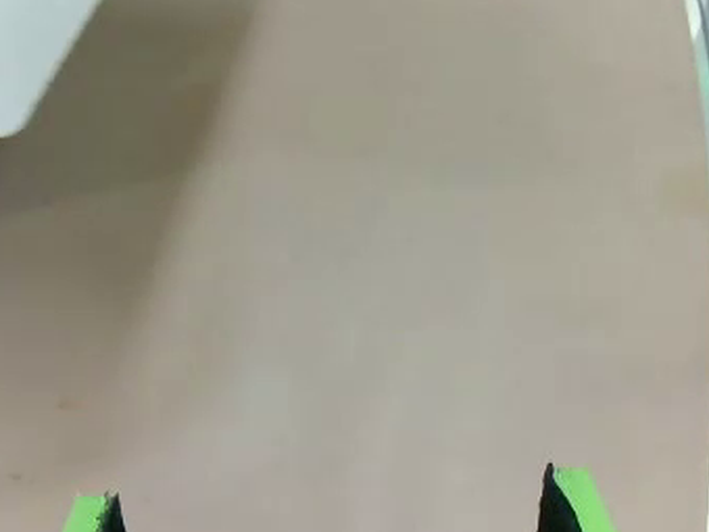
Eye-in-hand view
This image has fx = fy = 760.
How far does pixel (274,274) sit from pixel (267,482), in centimetres?
Roughly 14.0 cm.
Which is farther from the spot the photo was taken from, pixel (693,478) or pixel (274,274)?
Pixel (274,274).
Give me the direct distance from pixel (693,478) to pixel (505,443). Use centimetres.
Roughly 12.3 cm.
